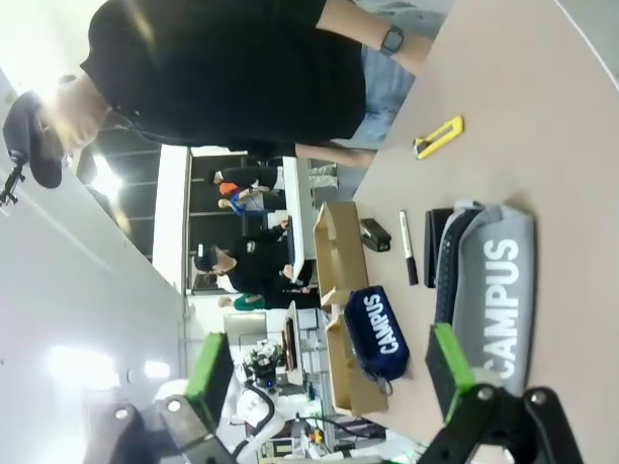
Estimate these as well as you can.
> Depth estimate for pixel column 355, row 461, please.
About 80 millimeters
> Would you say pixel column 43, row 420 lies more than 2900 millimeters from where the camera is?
No
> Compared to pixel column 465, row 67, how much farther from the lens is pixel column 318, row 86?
About 282 millimeters
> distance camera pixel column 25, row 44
About 2438 millimeters
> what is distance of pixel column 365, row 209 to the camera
About 876 millimeters
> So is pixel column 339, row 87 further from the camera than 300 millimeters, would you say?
Yes
